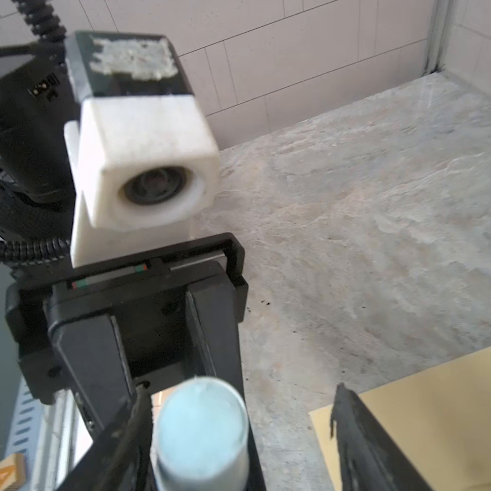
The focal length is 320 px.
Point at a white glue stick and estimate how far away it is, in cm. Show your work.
Location: (201, 434)
Edge pixels: (152, 433), (248, 433)
Size in pixels = 248 - 152 = 96 px
True size: about 2.2 cm
Depth = focal length * true size / size in pixels = 320 * 2.2 / 96 = 7.3 cm
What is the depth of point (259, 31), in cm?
61.4
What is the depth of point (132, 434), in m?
0.074
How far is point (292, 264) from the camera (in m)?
0.461
